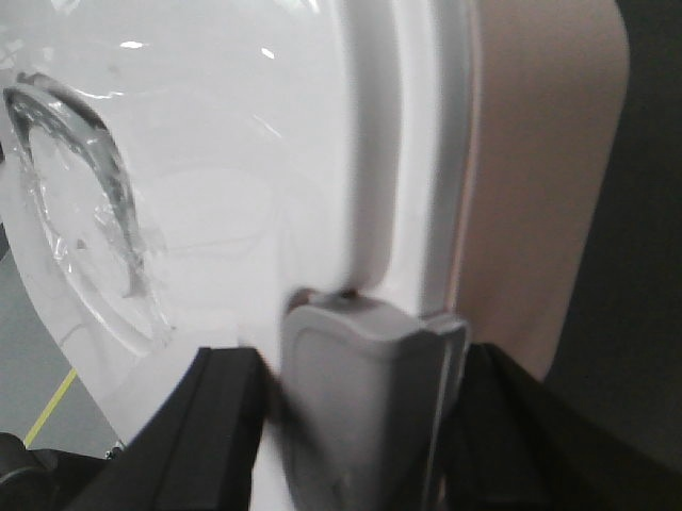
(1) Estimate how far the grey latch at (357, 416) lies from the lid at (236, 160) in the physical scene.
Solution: 5.5 cm
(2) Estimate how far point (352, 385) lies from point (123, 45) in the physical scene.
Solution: 9.6 cm
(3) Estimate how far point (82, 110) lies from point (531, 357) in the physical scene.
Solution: 14.0 cm
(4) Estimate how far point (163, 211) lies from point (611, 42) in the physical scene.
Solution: 10.9 cm
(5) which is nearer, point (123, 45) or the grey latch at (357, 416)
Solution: The grey latch at (357, 416)
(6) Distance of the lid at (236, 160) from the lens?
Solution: 10.8 cm
